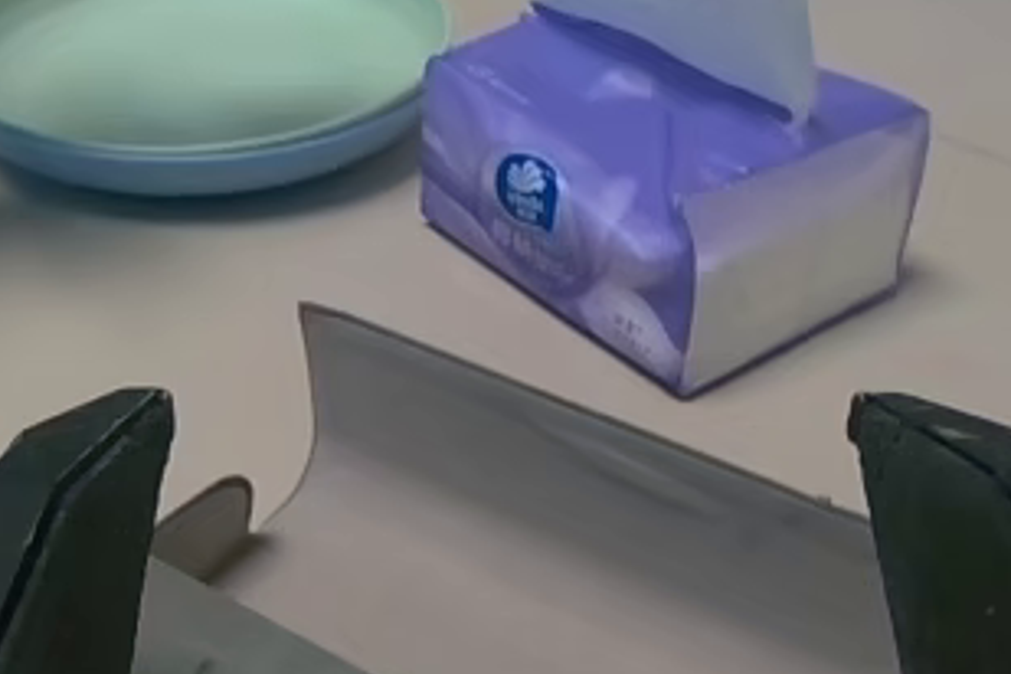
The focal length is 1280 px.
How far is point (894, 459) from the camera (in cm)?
10.8
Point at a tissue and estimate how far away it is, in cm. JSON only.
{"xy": [646, 152], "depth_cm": 34.3}
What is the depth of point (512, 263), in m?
0.378
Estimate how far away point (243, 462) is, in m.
0.318
